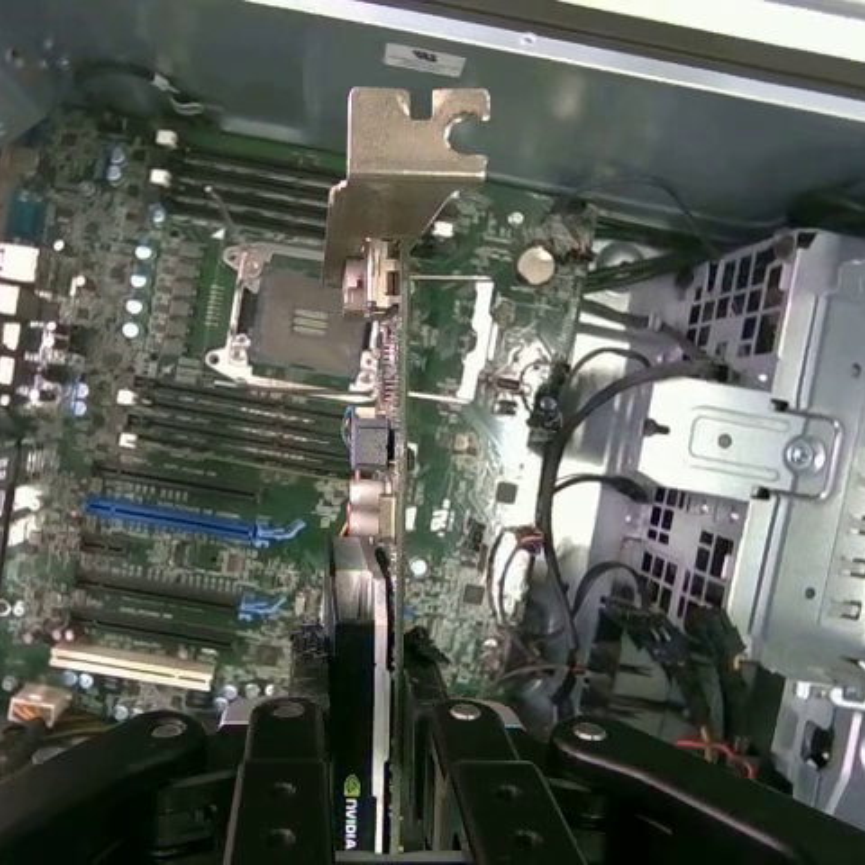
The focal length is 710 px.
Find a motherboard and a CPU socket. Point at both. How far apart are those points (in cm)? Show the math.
Motherboard: at (184, 370), depth ≈ 37.8 cm
CPU socket: at (292, 341), depth ≈ 37.7 cm
Offset in the image plane ≈ 6.0 cm
Depth offset = 37.8 − 37.7 = 0.1 cm
Distance = √(offset in the image plane² + depth offset²) = √(6.0² + 0.1²) = 6.0 cm
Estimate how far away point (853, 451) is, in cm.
30.6
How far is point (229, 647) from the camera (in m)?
0.382
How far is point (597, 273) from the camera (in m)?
0.390
